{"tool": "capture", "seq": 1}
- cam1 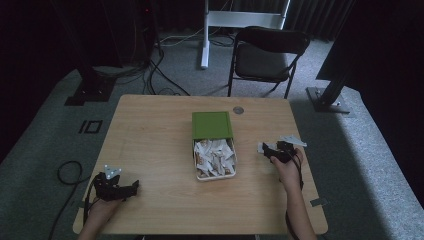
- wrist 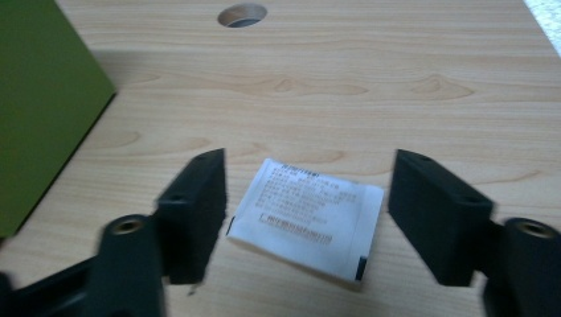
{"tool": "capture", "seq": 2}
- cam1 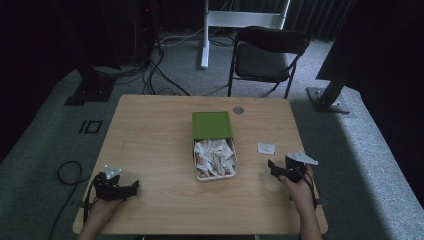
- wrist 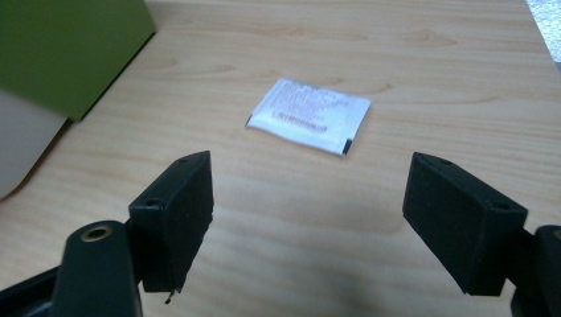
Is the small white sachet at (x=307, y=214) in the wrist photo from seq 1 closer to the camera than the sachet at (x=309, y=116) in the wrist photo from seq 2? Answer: Yes.
